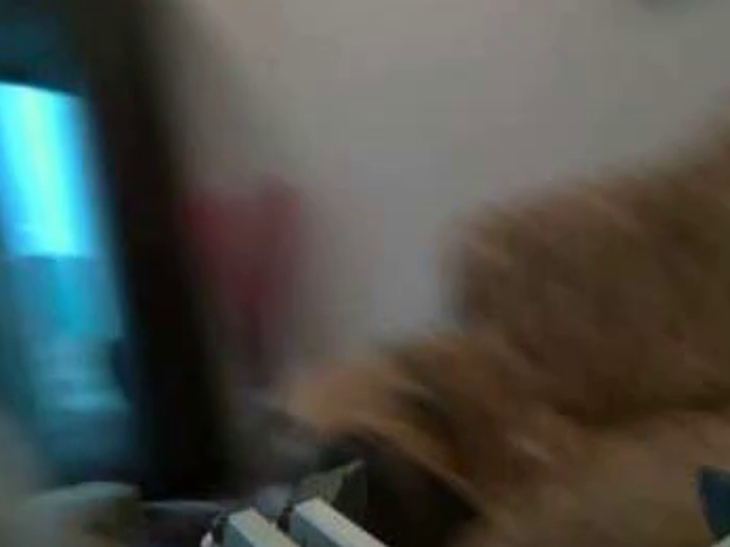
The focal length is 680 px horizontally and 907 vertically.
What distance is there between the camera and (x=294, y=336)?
263.2cm

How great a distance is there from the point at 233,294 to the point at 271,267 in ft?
0.485

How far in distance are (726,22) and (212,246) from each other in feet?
5.872

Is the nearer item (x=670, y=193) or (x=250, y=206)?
(x=670, y=193)

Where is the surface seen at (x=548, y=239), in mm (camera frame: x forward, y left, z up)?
(1805, -500, 69)

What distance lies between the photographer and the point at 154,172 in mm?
2760

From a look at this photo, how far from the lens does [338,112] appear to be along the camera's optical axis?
8.128ft

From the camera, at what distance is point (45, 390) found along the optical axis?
9.199ft

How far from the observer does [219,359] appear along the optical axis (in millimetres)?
2874

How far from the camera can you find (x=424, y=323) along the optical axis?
2.329m

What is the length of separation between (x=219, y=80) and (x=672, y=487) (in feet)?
6.953

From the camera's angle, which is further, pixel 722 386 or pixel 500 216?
pixel 500 216

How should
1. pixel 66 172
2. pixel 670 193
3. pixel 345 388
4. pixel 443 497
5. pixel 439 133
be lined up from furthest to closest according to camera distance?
pixel 66 172, pixel 439 133, pixel 345 388, pixel 670 193, pixel 443 497

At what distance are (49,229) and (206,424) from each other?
0.785 meters

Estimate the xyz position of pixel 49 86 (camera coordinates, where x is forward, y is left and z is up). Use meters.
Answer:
(2.697, 1.115, 0.508)

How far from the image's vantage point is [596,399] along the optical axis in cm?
167.0

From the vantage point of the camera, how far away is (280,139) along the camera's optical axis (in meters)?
2.618

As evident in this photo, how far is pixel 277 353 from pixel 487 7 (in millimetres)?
1198

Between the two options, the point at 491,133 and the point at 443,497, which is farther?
the point at 491,133

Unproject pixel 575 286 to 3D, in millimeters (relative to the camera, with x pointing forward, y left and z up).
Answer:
(1744, -558, -25)

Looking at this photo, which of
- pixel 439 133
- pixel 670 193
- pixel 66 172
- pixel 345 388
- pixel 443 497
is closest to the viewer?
pixel 443 497

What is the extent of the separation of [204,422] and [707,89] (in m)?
2.010

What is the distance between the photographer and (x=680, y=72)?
1855mm
